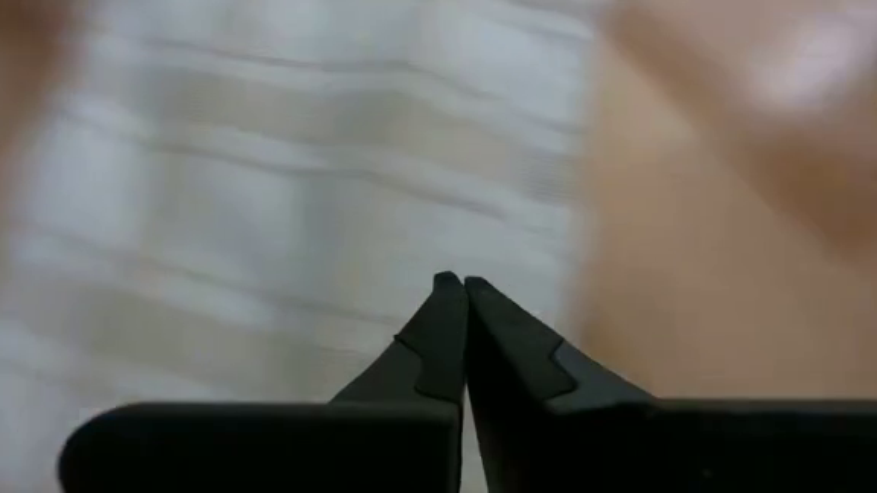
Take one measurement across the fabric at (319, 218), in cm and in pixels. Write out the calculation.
Physical size ≈ 23.2 cm
Endpoints: (9, 218), (573, 218)
Size in the image = 573 - 9 = 564 px
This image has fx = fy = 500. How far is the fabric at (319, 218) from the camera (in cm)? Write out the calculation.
Depth = focal length · physical size / size in the image = 500 · 23.2 / 564 = 20.6 cm
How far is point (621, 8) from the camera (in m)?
0.221
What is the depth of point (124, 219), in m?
0.201
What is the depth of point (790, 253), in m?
0.180
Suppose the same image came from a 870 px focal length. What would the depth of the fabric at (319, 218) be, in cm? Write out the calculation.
Depth = focal length · physical size / size in the image = 870 · 23.2 / 564 = 35.8 cm
